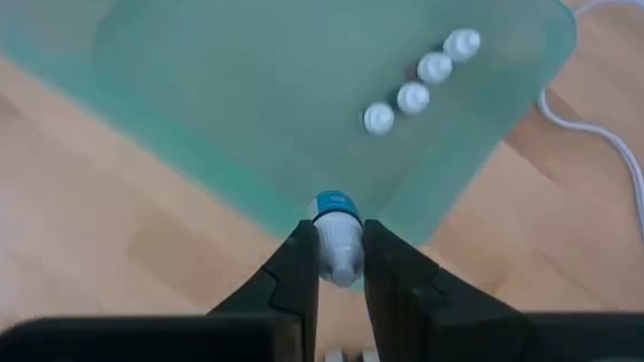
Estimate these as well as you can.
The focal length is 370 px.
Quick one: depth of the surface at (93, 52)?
9.5 inches

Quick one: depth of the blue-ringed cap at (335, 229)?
4.0 inches

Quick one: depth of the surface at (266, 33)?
9.6 inches

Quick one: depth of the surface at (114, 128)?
9.9 inches

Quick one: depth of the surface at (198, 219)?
10.4 inches

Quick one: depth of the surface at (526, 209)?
10.6 inches

